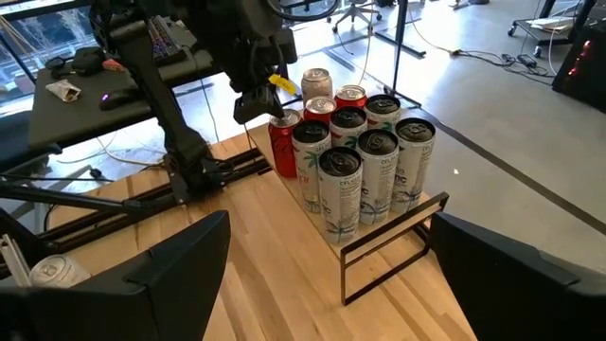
1. Tell me by how much the spot at pixel (593, 199) is farther from the camera than the spot at pixel (386, 286).
My estimate is 1.1 meters.
2. In this image, which is closer: the spot at pixel (435, 43) or the spot at pixel (55, 119)?
The spot at pixel (55, 119) is closer.
3. What's the range from the camera to the spot at pixel (81, 173)?
2.1 meters or so.
4. Depth estimate for the spot at pixel (210, 178), please.
0.8 meters.
5. How far into the scene is the spot at pixel (80, 42), counting from the camera?
That's 3.0 meters.
6. Please compute the straight-line distance between the spot at pixel (81, 173) and the spot at pixel (55, 119).
Straight line: 1.4 meters.
